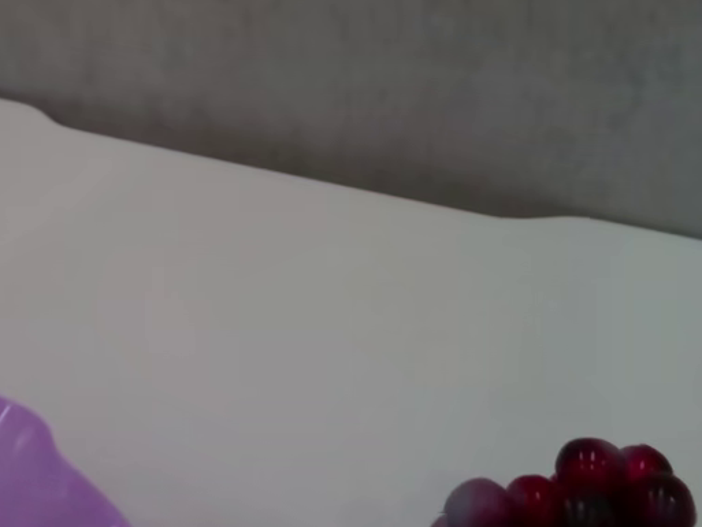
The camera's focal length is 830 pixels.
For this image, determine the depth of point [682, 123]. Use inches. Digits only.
20.1
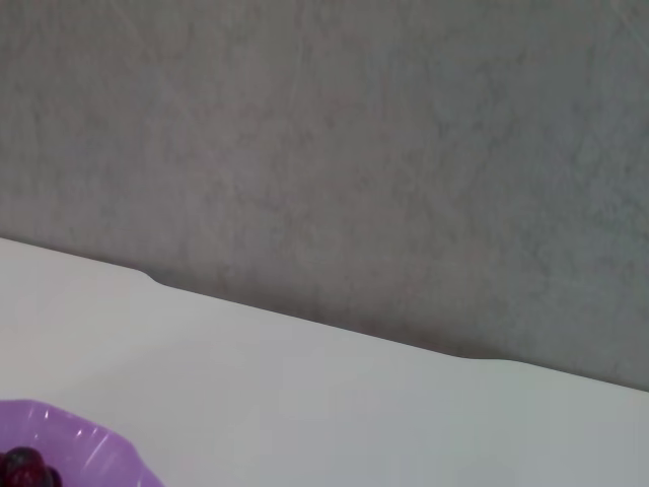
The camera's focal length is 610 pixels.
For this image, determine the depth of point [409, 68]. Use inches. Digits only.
21.4
